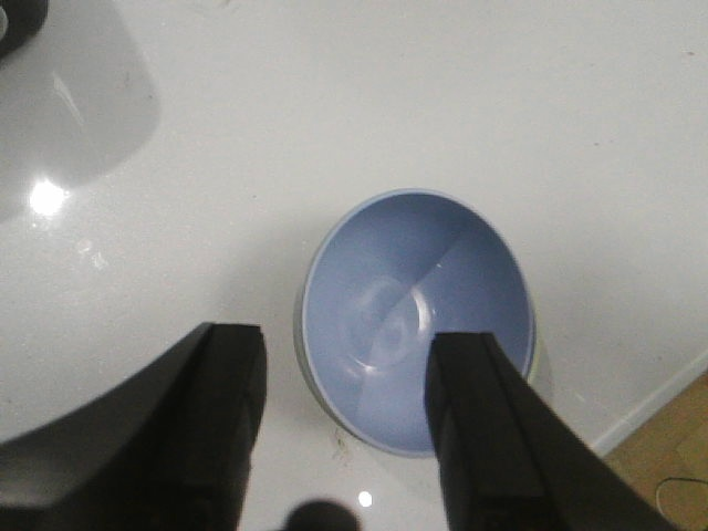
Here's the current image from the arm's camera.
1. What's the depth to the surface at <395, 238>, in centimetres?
32 centimetres
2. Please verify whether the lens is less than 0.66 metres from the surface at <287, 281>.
Yes
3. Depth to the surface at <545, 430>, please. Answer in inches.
3 inches
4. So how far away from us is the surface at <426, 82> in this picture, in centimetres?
40 centimetres
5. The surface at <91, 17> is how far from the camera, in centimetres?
38 centimetres
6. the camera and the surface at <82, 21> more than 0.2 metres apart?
Yes
